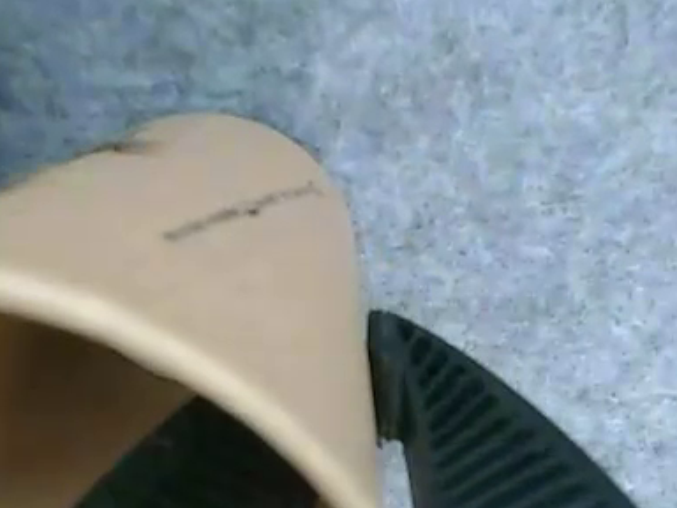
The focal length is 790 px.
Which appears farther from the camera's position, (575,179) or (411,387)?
(575,179)

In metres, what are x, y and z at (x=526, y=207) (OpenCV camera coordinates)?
(0.036, -0.009, 0.150)

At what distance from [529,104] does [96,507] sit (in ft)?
0.32

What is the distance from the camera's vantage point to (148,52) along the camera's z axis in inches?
5.53

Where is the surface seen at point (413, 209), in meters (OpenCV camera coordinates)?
(0.014, -0.008, 0.150)

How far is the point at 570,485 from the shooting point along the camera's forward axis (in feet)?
0.29

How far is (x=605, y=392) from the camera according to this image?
164mm

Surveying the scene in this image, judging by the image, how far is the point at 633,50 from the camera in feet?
0.46

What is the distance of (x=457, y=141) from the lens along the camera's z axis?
0.477 feet

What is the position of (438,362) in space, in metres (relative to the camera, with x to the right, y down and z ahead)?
(0.014, 0.016, 0.116)

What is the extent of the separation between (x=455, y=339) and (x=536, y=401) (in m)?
0.02

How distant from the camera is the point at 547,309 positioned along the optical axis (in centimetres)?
15.7

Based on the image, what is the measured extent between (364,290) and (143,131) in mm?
50

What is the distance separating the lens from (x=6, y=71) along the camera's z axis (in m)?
0.14

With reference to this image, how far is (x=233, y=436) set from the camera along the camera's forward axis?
10.0cm

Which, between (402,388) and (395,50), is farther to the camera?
(395,50)

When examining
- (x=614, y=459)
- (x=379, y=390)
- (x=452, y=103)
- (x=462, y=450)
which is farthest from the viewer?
(x=614, y=459)

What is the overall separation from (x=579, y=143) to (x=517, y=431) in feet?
0.22

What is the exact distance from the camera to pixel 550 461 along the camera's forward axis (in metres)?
0.09

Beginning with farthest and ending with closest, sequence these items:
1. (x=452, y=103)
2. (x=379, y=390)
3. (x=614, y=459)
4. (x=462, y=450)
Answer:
1. (x=614, y=459)
2. (x=452, y=103)
3. (x=379, y=390)
4. (x=462, y=450)

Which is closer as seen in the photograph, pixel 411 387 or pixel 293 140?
pixel 411 387

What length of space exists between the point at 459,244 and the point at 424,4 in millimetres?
46

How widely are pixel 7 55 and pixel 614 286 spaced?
0.12 m
